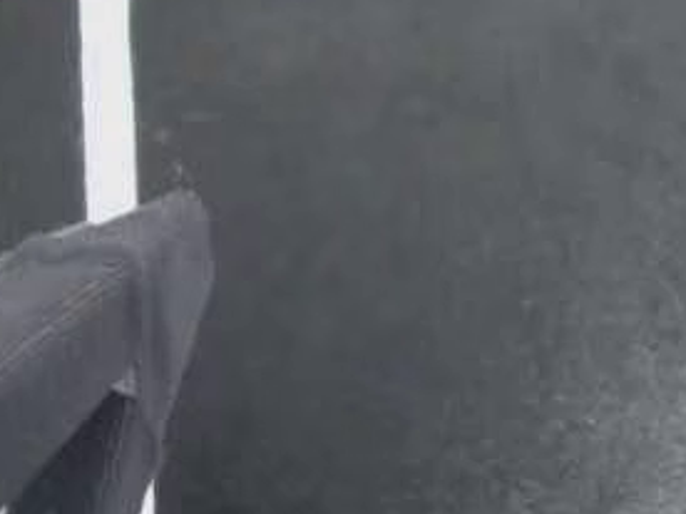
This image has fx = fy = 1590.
(1) What's the range from the camera to the spot at pixel <446, 152>?
Solution: 306 mm
(2) how far away is the spot at pixel <446, 152> from the spot at pixel <587, 103>
Solution: 30 mm
(3) In this picture, how far from the camera is the spot at pixel <587, 103>?
Solution: 307 mm
(4) Distance of the spot at pixel <520, 495> relative to the spot at pixel <6, 80>?
Solution: 128 mm
(5) What distance separates the spot at pixel <520, 495> from the camera?
Solution: 286 mm
(6) please estimate depth for the spot at pixel <513, 299>
Solution: 297 mm
(7) camera to the spot at pixel <177, 115> distance pls
Solution: 312 mm
(8) what is distance of the spot at pixel <617, 18> to the camera
Solution: 312 mm
